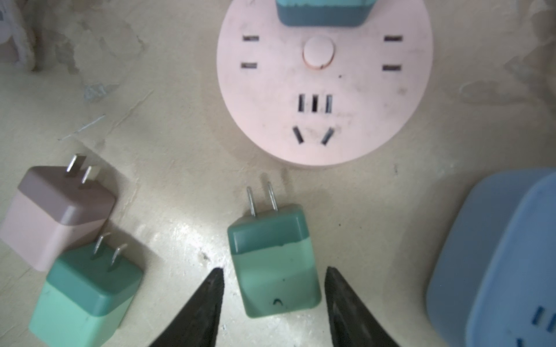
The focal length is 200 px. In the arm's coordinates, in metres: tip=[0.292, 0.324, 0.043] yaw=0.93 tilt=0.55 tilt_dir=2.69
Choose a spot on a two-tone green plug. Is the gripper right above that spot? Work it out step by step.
Two-tone green plug: pixel (273, 257)
Going straight down, the gripper lands at: (272, 282)
Gap right in the picture ≈ 0.001 m
Gap up in the picture ≈ 0.012 m
Picture right, in the arm's axes = (cos(yaw), sin(yaw)) = (cos(0.93), sin(0.93)) = (0.598, 0.802)
Picture up, in the arm's axes = (-sin(yaw), cos(yaw)) = (-0.802, 0.598)
Move = gap right × picture right + gap up × picture up = 0.001 × (0.598, 0.802) + 0.012 × (-0.802, 0.598) = (-0.009, 0.008) m
Goal = tip + move = (0.292, 0.324) + (-0.009, 0.008) = (0.283, 0.332) m
Length of the move = √((-0.009)² + 0.008²) = 0.012 m
Lined up (within 0.02 m)? 0.012 < 0.02, so yes
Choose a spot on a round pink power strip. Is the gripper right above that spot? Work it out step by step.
Round pink power strip: pixel (325, 90)
Going straight down, the gripper lands at: (272, 282)
Gap right in the picture ≈ 0.026 m
Gap up in the picture ≈ 0.086 m
Picture right, in the arm's axes = (cos(yaw), sin(yaw)) = (cos(0.93), sin(0.93)) = (0.598, 0.802)
Picture up, in the arm's axes = (-sin(yaw), cos(yaw)) = (-0.802, 0.598)
Move = gap right × picture right + gap up × picture up = 0.026 × (0.598, 0.802) + 0.086 × (-0.802, 0.598) = (-0.053, 0.072) m
Goal = tip + move = (0.292, 0.324) + (-0.053, 0.072) = (0.239, 0.396) m
Length of the move = √((-0.053)² + 0.072²) = 0.089 m
Lined up (within 0.02 m)? 0.089 ≥ 0.02, so no
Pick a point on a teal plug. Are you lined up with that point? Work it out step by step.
Teal plug: pixel (322, 11)
Going straight down, the gripper lands at: (272, 282)
Gap right in the picture ≈ 0.024 m
Gap up in the picture ≈ 0.112 m
Picture right, in the arm's axes = (cos(yaw), sin(yaw)) = (cos(0.93), sin(0.93)) = (0.598, 0.802)
Picture up, in the arm's axes = (-sin(yaw), cos(yaw)) = (-0.802, 0.598)
Move = gap right × picture right + gap up × picture up = 0.024 × (0.598, 0.802) + 0.112 × (-0.802, 0.598) = (-0.075, 0.086) m
Goal = tip + move = (0.292, 0.324) + (-0.075, 0.086) = (0.217, 0.410) m
Length of the move = √((-0.075)² + 0.086²) = 0.114 m
Lined up (within 0.02 m)? 0.114 ≥ 0.02, so no
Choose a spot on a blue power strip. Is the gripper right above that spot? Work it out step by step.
Blue power strip: pixel (497, 261)
Going straight down, the gripper lands at: (272, 282)
Gap right in the picture ≈ 0.094 m
Gap up in the picture ≈ 0.014 m
Picture right, in the arm's axes = (cos(yaw), sin(yaw)) = (cos(0.93), sin(0.93)) = (0.598, 0.802)
Picture up, in the arm's axes = (-sin(yaw), cos(yaw)) = (-0.802, 0.598)
Move = gap right × picture right + gap up × picture up = 0.094 × (0.598, 0.802) + 0.014 × (-0.802, 0.598) = (0.045, 0.084) m
Goal = tip + move = (0.292, 0.324) + (0.045, 0.084) = (0.337, 0.408) m
Length of the move = √(0.045² + 0.084²) = 0.095 m
Lined up (within 0.02 m)? 0.095 ≥ 0.02, so no
